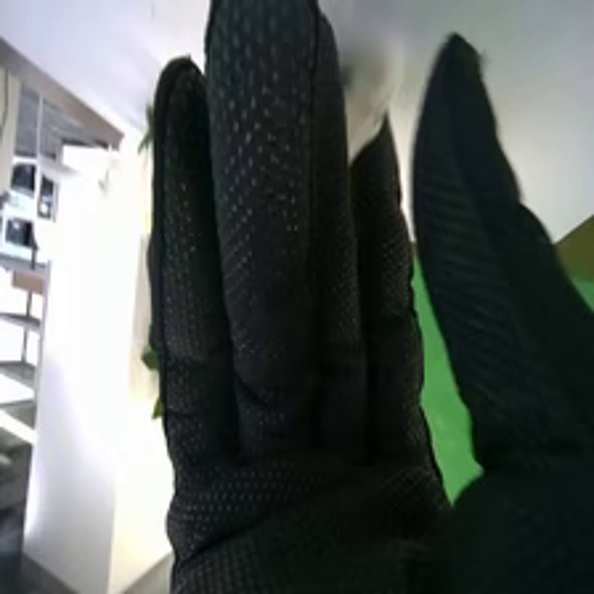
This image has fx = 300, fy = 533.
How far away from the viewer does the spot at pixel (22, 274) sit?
11.8 ft

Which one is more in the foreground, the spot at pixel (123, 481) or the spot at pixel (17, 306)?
the spot at pixel (123, 481)

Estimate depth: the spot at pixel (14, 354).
11.9 ft

